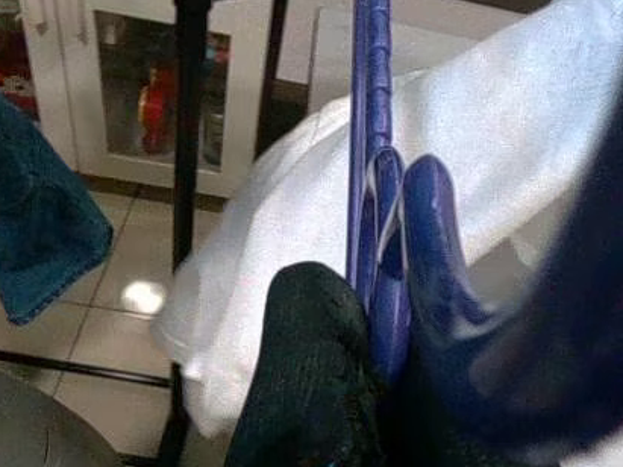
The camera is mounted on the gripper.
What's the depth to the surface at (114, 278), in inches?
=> Looking through the camera, the surface at (114, 278) is about 43.3 in away.
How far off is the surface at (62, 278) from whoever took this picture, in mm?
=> From where the picture was taken, the surface at (62, 278) is about 541 mm away.
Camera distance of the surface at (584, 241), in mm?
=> The surface at (584, 241) appears at a camera distance of 74 mm.
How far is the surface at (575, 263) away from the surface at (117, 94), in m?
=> From the surface at (575, 263) to the surface at (117, 94) it is 1.100 m.
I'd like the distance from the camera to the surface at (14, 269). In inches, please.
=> Measured from the camera, the surface at (14, 269) is 20.7 in away.
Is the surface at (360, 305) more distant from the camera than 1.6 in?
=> yes
